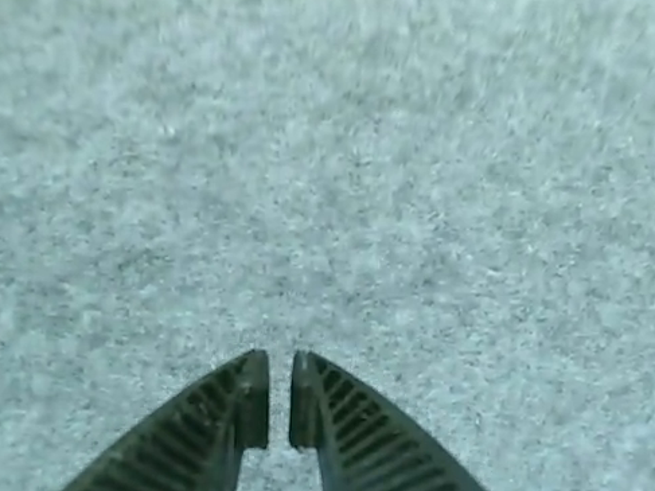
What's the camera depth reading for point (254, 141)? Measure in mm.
165 millimeters
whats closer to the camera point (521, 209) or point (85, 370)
point (85, 370)
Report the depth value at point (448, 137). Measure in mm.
175 millimeters
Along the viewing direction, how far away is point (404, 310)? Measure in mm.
169 millimeters
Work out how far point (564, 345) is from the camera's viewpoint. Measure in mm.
177 millimeters
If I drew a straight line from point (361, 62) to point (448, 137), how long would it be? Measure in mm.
33 millimeters
